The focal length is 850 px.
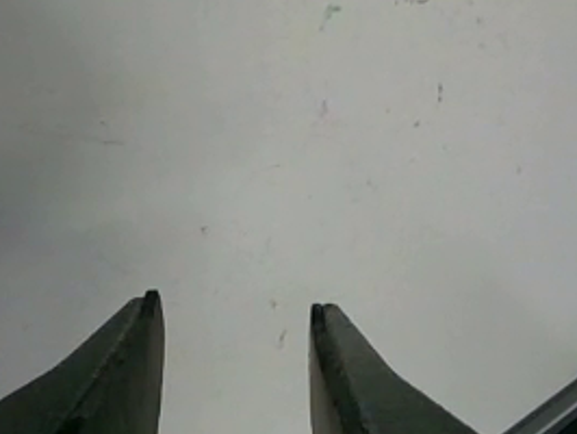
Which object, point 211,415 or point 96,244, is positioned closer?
point 96,244

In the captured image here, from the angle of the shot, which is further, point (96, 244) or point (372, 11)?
point (372, 11)

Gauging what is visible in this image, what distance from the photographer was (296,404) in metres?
0.300

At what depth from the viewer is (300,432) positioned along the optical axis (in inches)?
12.00

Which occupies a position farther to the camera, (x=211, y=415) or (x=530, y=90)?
(x=530, y=90)

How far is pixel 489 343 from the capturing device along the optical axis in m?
0.390

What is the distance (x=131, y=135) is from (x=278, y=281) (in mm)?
79

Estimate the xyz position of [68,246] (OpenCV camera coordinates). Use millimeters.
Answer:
(-56, 7, 216)

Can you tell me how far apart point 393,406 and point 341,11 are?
19.2 centimetres

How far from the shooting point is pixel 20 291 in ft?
0.688

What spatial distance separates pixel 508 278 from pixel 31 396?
1.043ft

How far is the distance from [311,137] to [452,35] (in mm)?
79

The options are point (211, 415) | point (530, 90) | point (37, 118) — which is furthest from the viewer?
point (530, 90)

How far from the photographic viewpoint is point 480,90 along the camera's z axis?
33.5cm

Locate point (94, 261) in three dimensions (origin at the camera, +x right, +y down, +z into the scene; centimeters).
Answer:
(-5.1, 1.2, 22.4)

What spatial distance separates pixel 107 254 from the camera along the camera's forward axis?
0.226 metres

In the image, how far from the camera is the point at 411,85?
0.302m

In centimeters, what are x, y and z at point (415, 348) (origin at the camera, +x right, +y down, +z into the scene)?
(5.1, 5.3, 34.6)

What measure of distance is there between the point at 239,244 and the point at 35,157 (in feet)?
0.251

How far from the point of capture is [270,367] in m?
0.284

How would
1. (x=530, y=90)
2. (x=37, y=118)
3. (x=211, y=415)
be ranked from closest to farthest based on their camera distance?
(x=37, y=118) → (x=211, y=415) → (x=530, y=90)

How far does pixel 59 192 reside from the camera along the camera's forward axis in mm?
211

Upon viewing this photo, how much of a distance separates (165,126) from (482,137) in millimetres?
160
